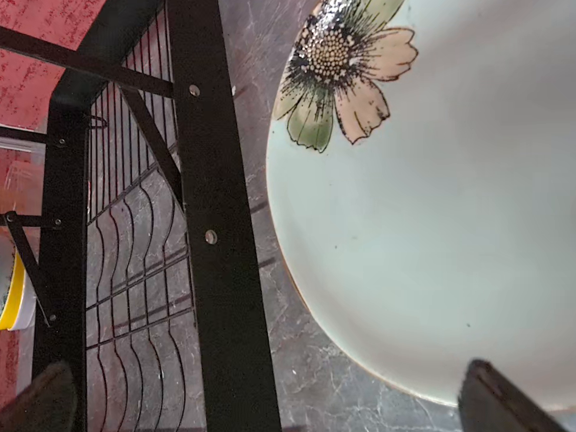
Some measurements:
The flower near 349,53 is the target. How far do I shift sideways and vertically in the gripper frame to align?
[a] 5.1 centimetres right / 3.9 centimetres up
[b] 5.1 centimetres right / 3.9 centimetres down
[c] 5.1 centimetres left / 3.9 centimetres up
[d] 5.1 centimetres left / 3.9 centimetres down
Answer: a
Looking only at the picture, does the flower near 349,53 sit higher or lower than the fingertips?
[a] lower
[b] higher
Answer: b
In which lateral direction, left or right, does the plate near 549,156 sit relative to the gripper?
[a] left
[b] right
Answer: b
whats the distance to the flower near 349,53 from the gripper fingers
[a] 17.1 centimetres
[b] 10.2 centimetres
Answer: a
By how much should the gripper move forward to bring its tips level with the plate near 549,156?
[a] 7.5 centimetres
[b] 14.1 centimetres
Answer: a
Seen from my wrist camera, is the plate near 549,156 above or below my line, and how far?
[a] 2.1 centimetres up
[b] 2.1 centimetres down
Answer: a
